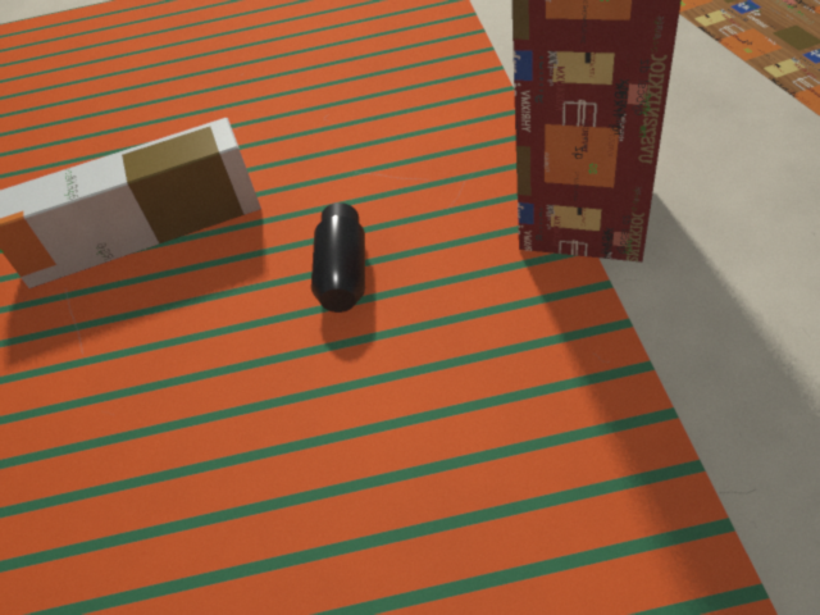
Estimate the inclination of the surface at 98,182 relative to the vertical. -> About 90 deg
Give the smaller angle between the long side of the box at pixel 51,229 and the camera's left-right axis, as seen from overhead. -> About 21 deg
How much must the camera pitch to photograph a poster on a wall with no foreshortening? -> About 49 deg
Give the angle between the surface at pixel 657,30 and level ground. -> About 90 deg
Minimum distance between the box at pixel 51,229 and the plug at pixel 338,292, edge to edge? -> About 0.04 meters
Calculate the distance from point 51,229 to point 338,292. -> About 0.14 meters
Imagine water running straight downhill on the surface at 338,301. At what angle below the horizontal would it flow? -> About 90 deg
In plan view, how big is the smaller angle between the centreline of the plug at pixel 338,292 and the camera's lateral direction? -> About 88 deg
